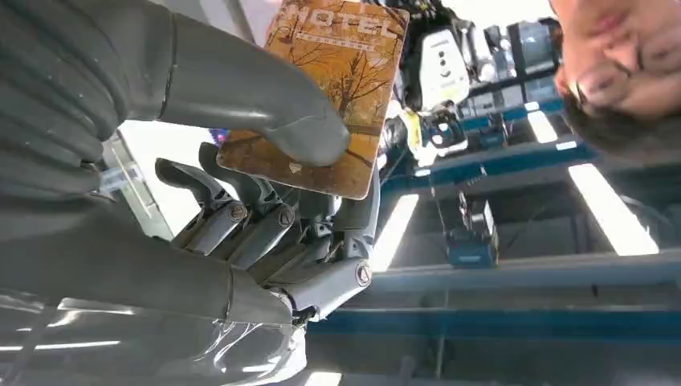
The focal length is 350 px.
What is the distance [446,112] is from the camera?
1.981 meters

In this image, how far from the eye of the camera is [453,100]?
1902mm
